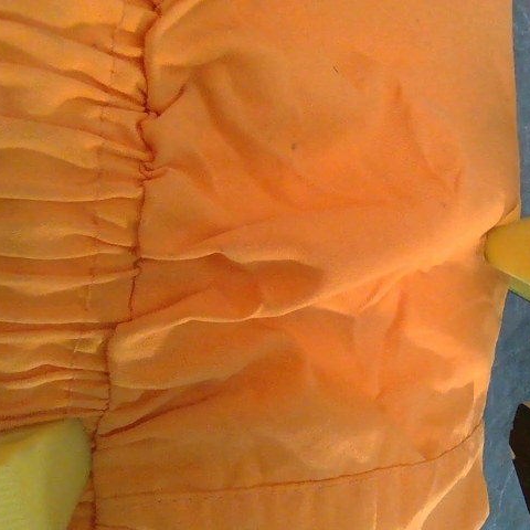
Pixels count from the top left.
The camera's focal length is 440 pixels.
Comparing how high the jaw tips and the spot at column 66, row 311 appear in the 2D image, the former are lower.
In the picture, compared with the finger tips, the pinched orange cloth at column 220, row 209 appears higher.
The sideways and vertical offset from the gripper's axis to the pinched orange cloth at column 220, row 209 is 2.0 centimeters to the left and 3.6 centimeters up.
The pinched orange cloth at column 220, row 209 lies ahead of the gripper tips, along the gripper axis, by 3.8 centimeters.
